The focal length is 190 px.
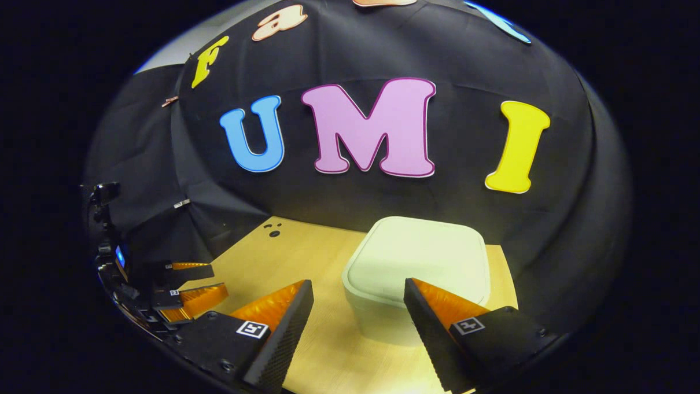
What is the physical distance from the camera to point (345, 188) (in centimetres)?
58.5

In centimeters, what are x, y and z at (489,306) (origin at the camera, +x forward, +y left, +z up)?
(29.2, -36.4, -32.0)

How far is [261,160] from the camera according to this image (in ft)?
1.983

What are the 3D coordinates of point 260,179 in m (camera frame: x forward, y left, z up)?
(0.693, 0.367, 0.083)

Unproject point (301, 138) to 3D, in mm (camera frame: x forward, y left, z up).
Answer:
(517, 144, 199)

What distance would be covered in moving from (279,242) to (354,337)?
525mm

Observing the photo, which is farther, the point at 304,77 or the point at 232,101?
the point at 232,101

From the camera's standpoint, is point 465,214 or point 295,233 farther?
point 295,233

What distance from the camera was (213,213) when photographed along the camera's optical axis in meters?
0.789

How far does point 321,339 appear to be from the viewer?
0.985 ft

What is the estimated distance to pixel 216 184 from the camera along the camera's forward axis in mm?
771

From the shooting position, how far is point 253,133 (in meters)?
0.551

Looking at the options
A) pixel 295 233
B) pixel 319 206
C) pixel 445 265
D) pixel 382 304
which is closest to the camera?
pixel 382 304

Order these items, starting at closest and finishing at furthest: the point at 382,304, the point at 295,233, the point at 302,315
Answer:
the point at 302,315 < the point at 382,304 < the point at 295,233

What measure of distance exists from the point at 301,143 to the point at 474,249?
0.529m

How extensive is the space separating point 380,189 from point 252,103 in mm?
536

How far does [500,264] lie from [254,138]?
97.9 centimetres

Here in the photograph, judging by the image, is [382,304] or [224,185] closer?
[382,304]

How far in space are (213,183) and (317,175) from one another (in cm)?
62.9

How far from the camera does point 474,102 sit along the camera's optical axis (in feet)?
0.981

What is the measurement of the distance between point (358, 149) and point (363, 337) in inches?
20.91

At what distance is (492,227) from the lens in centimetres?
46.6

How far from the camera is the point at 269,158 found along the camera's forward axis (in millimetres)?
591
